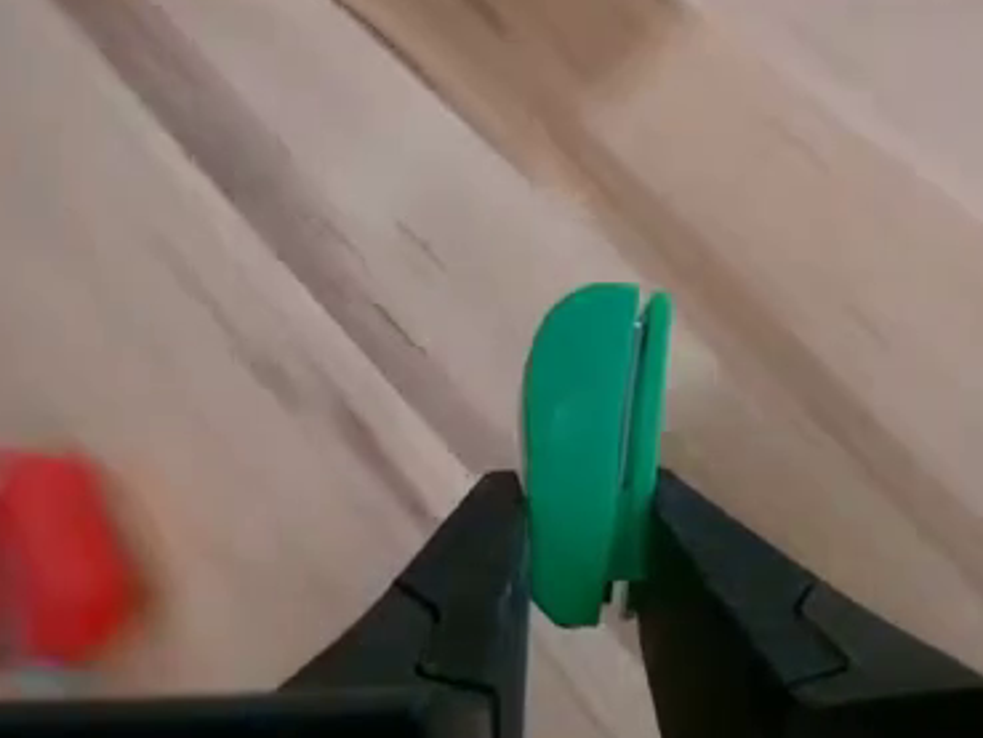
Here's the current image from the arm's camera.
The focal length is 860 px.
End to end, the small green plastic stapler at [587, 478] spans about 4 cm.
